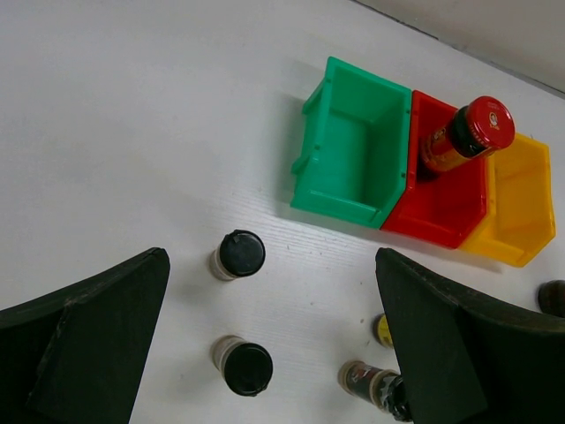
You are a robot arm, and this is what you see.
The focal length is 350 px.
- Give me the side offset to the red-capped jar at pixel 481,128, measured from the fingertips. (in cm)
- That's 22.4 cm to the right.
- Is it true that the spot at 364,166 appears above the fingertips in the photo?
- Yes.
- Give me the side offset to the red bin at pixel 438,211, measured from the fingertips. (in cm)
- That's 22.8 cm to the right.
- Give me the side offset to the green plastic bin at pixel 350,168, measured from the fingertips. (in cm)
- That's 9.6 cm to the right.
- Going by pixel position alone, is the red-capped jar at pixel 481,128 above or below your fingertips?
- The red-capped jar at pixel 481,128 appears above the fingertips in the picture.
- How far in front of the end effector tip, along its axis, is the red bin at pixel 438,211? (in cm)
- Something like 23.7 cm.
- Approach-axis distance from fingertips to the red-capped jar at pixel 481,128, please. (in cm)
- Looks like 23.2 cm.
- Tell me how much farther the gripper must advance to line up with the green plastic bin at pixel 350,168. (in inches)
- The green plastic bin at pixel 350,168 is 10.5 in ahead.
